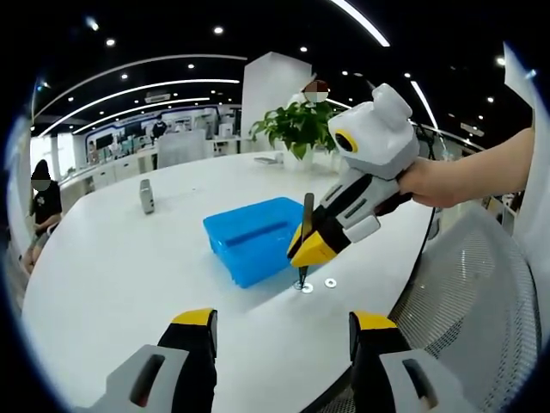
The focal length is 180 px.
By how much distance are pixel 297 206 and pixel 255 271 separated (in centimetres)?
15.7

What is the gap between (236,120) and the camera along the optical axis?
13.338 feet

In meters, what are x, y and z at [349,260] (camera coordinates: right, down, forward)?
(0.107, 0.060, 0.283)

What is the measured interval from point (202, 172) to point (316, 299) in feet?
2.331

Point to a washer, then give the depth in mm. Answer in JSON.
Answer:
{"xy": [308, 288], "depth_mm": 229}

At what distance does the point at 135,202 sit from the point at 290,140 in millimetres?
611

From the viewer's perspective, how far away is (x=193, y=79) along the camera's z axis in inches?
105.58

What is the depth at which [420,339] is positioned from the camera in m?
0.142

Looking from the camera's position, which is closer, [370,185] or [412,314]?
[370,185]

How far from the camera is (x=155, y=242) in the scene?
0.932 ft

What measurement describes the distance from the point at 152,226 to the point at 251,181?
1.204 feet

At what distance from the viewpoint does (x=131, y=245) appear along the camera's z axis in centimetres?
26.5

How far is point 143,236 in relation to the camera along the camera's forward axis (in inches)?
11.64

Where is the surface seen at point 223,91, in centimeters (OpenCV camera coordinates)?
(-154.7, -330.9, 346.9)

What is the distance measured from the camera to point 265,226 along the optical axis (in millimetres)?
342

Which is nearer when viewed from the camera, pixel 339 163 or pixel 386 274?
pixel 386 274

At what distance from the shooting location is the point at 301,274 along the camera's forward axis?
0.207m

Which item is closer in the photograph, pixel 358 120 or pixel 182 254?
pixel 358 120
